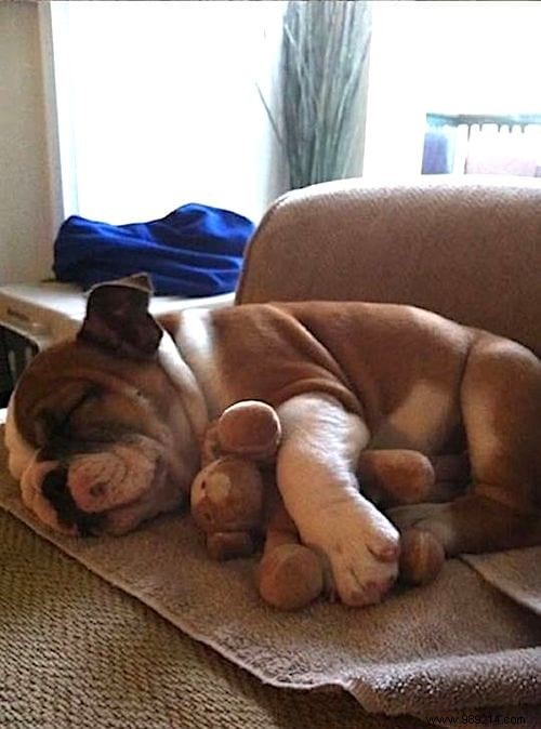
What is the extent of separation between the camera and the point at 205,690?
2.35 ft

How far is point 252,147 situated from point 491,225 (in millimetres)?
1486

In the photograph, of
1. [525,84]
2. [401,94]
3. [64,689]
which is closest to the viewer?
[64,689]

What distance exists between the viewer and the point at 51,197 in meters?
2.21

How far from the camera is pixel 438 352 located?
107 cm

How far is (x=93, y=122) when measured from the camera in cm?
228

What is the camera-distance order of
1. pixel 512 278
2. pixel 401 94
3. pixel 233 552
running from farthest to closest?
pixel 401 94, pixel 512 278, pixel 233 552

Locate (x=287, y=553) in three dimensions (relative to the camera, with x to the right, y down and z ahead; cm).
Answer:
(2, 17, 82)

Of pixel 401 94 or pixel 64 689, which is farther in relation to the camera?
pixel 401 94

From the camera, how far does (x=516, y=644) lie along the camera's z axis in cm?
78

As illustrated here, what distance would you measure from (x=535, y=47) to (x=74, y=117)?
1100mm

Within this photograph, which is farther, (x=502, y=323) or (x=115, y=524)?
(x=502, y=323)

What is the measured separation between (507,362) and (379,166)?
1553 millimetres

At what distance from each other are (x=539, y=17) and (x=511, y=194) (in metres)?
0.91

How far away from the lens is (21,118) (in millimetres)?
2102

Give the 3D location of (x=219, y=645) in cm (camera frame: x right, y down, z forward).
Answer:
(-4, 24, 76)

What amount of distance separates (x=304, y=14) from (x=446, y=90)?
459 mm

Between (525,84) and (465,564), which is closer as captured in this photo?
(465,564)

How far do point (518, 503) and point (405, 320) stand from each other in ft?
0.88

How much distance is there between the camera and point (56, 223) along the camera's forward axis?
88.1 inches

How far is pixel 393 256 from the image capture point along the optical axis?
4.11 ft

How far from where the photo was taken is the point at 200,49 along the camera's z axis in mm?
2439

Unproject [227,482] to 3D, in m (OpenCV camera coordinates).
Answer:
(-0.04, 0.12, 0.89)
